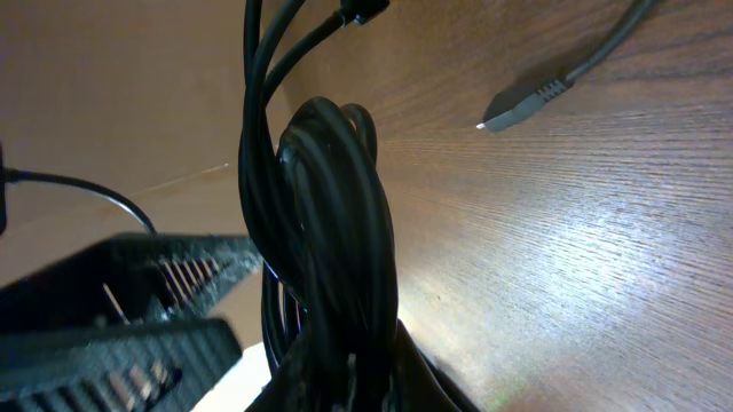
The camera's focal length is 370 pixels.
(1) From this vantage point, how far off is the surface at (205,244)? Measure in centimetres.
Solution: 19.6 cm.
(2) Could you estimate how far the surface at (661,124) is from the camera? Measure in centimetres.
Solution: 12.7 cm.
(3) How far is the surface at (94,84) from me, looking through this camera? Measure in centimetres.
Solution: 69.6 cm.
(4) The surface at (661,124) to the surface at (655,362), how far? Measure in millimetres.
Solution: 108 mm.
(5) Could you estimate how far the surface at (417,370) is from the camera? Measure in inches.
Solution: 2.6 in.
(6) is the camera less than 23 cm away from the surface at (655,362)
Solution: Yes.
